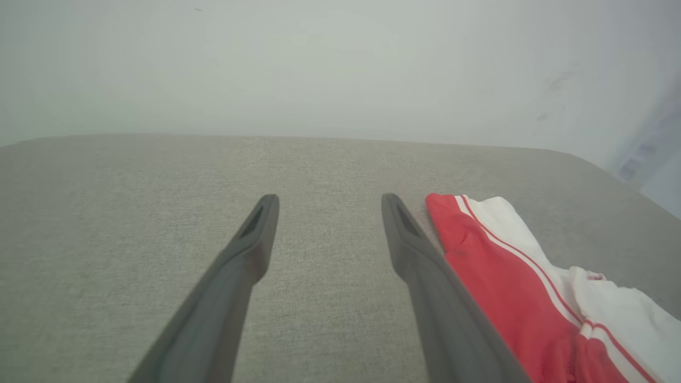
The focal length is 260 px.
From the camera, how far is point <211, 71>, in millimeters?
497 mm
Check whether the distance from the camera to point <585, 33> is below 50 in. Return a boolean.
True
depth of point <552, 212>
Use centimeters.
33.6 cm
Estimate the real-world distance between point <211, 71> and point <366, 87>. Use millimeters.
312 mm
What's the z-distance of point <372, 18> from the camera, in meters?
0.491 m
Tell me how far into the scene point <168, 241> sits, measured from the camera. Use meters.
0.227 m
